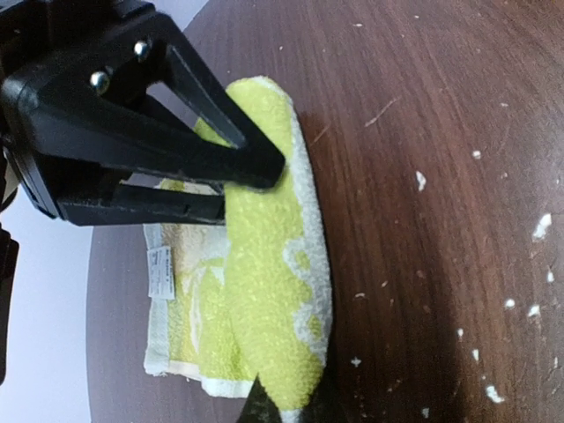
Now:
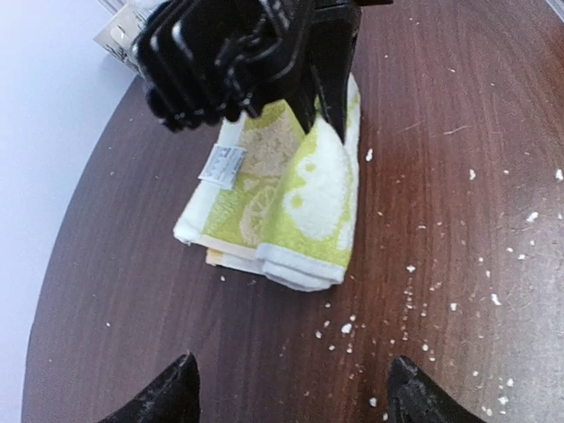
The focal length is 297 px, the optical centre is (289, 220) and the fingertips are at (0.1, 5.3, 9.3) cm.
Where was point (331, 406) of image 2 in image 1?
out of view
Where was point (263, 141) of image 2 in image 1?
[182, 227]
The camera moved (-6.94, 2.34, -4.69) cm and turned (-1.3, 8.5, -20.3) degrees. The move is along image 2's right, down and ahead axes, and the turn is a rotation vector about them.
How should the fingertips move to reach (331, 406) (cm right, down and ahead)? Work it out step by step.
Same point in image 1: out of view, so can't triangulate
Depth ≈ 12.8 cm
Right of the camera ≈ 2.1 cm
Down from the camera ≈ 9.3 cm
From the fingertips = (right, down, depth) - fingertips = (2.1, 9.3, 12.8) - (0.1, 5.3, 9.3) = (2.0, 4.0, 3.5) cm
Would the fingertips close on that exact spot? no
